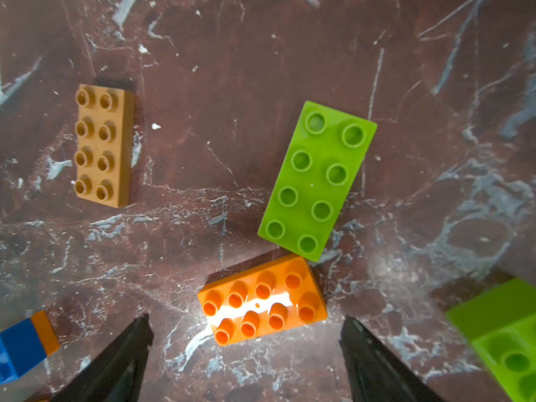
Along the direction of approach, how far does the tan brick seen at 103,145 lie ahead of the tips?
a. 3.7 cm b. 2.0 cm c. 6.9 cm
c.

left/right distance from the fingertips to the tan brick seen at 103,145
a. left 8.3 cm b. right 8.3 cm
a.

How big is the sideways gap from the hand to the lime-green brick seen at 318,180, and which way?
a. right 3.3 cm b. left 3.3 cm
a.

Give the vertical distance between the gripper's pointing direction and the tan brick seen at 103,145 in the hand-mounted camera view.
a. up 5.4 cm b. down 5.4 cm
a.

Ignoring left-right and up-down, how far ahead of the fingers along the gripper's pointing direction is the lime-green brick seen at 318,180?
a. 3.3 cm b. 2.1 cm
a.

